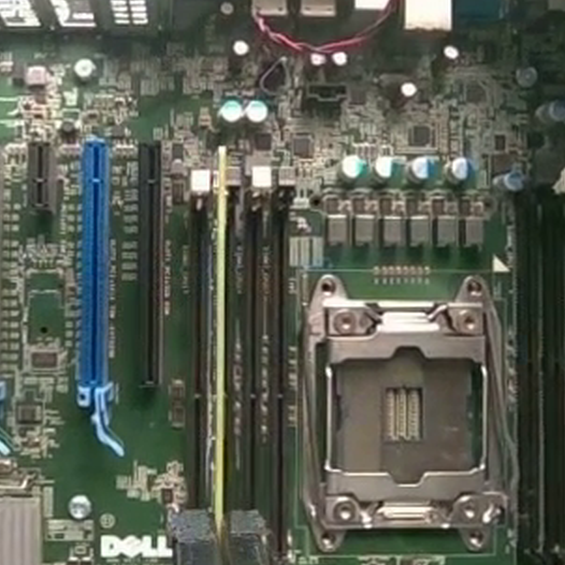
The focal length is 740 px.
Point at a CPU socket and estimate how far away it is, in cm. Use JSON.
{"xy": [401, 405], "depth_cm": 27.9}
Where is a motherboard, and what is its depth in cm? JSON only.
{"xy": [131, 283], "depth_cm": 28.2}
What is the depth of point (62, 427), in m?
0.280
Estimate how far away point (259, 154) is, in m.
0.284
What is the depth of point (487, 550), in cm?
28.0
